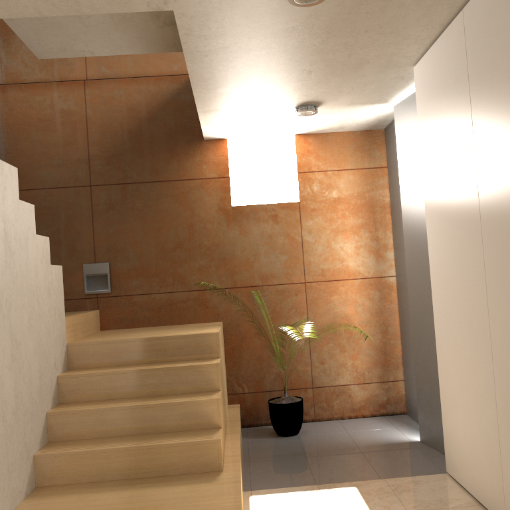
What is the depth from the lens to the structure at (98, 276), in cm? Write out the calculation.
Edges: (96, 263), (96, 293)
True size parallel to the image plane ≈ 26.6 cm
Size in the image = 293 - 263 = 30 px
Focal length ≈ 590 px
Depth = focal length · true size / size in the image = 590 · 26.6 / 30 = 523.1 cm
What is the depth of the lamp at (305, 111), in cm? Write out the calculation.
Edges: (295, 110), (317, 110)
True size parallel to the image plane ≈ 16.5 cm
Size in the image = 317 - 295 = 22 px
Depth = focal length · true size / size in the image = 590 · 16.5 / 22 = 442.5 cm
